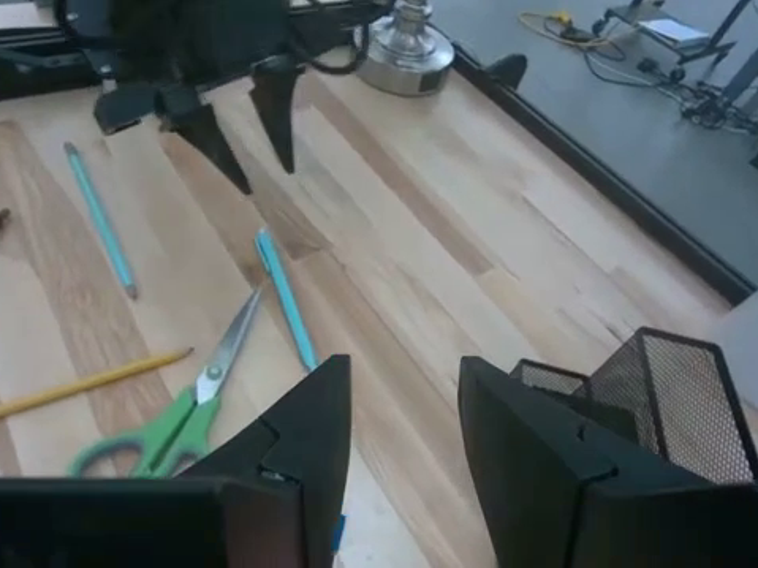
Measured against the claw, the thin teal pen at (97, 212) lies left.
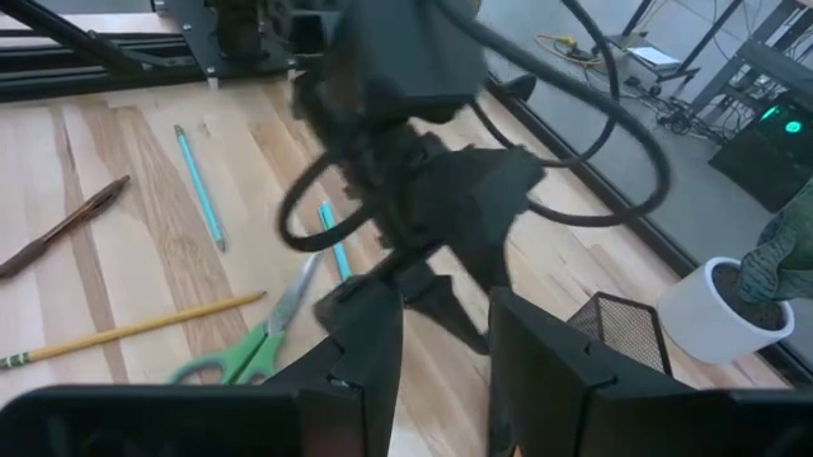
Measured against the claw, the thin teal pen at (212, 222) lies left.
